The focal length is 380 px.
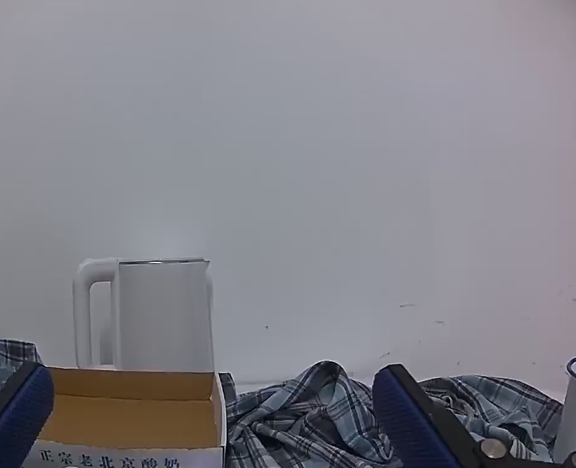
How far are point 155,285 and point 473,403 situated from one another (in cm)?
43.2

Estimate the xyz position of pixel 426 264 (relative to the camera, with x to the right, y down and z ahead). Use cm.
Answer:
(25.5, 5.2, 65.8)

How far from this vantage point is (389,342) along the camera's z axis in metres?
0.640

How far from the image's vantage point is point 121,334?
452 millimetres

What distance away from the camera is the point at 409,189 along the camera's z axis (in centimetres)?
65.8

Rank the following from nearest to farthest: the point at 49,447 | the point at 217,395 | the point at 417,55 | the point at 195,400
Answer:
the point at 49,447 → the point at 217,395 → the point at 195,400 → the point at 417,55

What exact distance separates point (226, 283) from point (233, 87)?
331mm

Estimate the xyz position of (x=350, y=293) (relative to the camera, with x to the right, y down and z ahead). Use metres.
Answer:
(0.107, 0.098, 0.631)

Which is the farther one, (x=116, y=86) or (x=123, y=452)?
(x=116, y=86)

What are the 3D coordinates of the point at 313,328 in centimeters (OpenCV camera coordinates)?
(4.6, 15.6, 61.8)

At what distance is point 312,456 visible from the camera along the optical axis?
0.327 metres

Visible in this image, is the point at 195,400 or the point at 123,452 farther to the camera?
the point at 195,400

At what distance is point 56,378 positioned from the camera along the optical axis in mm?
387

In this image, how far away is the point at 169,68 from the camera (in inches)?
23.45

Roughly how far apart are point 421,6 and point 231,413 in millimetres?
848

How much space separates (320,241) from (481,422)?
1.272 feet

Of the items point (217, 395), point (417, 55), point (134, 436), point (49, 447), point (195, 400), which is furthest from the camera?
point (417, 55)

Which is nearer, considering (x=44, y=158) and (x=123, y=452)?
(x=123, y=452)

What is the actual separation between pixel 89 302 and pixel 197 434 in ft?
0.739

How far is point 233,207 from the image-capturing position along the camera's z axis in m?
0.604

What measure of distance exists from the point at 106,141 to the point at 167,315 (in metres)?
0.322

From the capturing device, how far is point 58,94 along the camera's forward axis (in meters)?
0.559

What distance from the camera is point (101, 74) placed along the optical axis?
574 mm
